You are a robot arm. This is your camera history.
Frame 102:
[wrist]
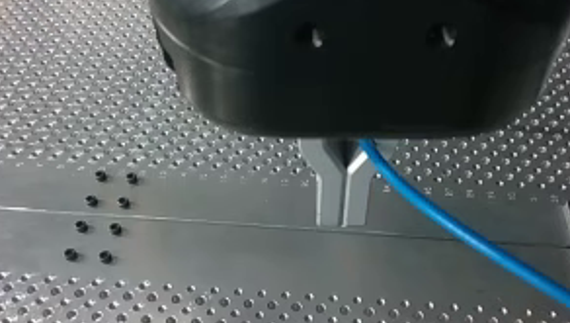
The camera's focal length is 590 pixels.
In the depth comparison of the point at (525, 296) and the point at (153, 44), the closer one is the point at (525, 296).
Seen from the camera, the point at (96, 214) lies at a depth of 0.549 m.
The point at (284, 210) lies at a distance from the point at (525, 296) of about 0.224 m.
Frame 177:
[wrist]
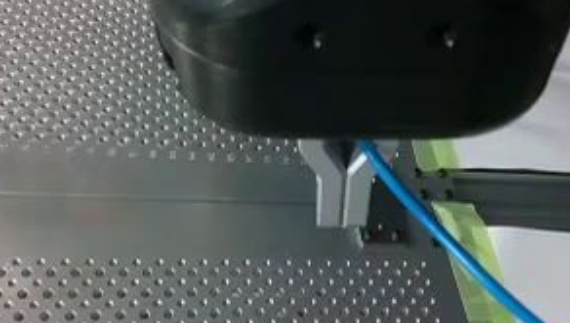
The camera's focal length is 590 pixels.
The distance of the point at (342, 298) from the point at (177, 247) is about 0.163 m.
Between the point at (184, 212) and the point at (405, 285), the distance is 0.227 m.
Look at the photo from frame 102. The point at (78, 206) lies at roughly 0.556 m from the camera.
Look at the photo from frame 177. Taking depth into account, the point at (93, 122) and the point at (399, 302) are 0.361 m apart.
